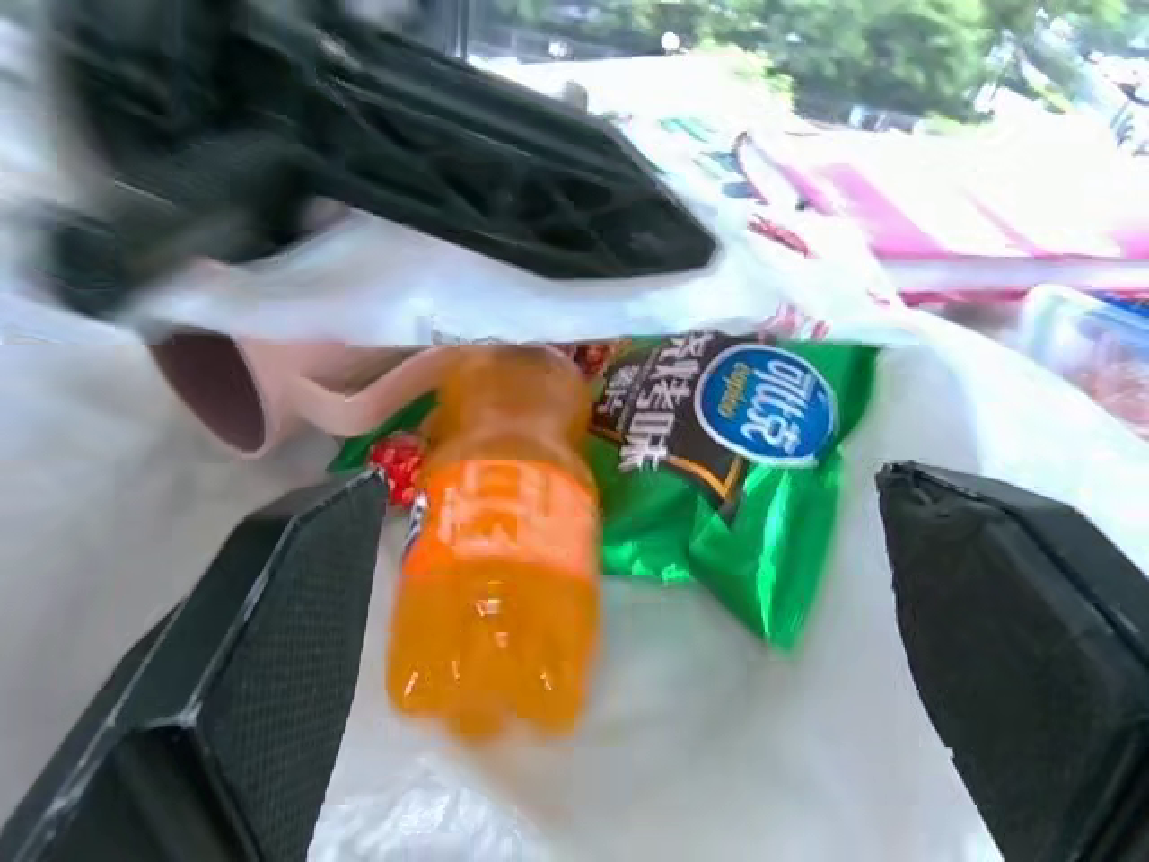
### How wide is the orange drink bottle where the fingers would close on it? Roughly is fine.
48mm

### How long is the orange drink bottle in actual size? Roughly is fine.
113mm

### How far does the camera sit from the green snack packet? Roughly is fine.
201mm

